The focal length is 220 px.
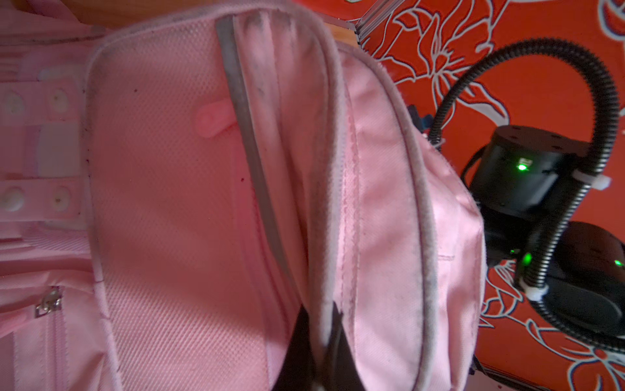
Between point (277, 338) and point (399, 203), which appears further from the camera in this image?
point (277, 338)

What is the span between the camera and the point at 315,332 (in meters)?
0.07

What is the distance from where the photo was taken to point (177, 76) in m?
0.10

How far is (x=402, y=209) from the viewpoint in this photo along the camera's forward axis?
0.288 ft

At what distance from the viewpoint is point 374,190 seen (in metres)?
0.09

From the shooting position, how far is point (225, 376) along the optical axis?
0.376ft

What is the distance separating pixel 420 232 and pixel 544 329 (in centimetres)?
73.0

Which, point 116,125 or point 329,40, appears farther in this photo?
point 116,125

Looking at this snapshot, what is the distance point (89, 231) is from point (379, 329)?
156mm

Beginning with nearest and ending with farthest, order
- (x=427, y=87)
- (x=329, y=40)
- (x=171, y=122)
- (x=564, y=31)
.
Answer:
(x=329, y=40) → (x=171, y=122) → (x=564, y=31) → (x=427, y=87)

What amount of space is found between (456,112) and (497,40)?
0.15m

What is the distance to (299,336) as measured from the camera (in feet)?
0.24

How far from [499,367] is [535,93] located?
0.68m

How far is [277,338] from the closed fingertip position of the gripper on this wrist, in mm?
32

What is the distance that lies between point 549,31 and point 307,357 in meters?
0.64

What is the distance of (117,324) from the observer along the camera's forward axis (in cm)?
11.5

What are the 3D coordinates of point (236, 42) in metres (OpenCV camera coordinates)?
(-0.032, -0.054, 0.087)

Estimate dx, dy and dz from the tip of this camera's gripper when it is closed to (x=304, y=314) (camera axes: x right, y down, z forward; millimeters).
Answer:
(-4, -6, -11)

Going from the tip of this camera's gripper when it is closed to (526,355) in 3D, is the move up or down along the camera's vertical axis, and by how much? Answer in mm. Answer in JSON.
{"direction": "down", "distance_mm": 354}

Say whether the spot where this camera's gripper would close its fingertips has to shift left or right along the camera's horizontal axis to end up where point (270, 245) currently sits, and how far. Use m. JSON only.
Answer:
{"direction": "left", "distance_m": 0.021}

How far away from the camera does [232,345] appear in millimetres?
113

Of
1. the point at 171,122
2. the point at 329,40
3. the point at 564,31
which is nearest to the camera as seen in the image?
the point at 329,40

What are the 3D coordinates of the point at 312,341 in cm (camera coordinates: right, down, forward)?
(-0.1, 4.6, 7.0)

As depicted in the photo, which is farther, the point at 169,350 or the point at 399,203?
the point at 169,350

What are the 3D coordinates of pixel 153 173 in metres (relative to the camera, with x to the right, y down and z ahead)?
(-0.081, -0.007, 0.109)

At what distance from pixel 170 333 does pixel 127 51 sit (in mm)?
131

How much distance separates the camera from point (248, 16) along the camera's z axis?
86 millimetres
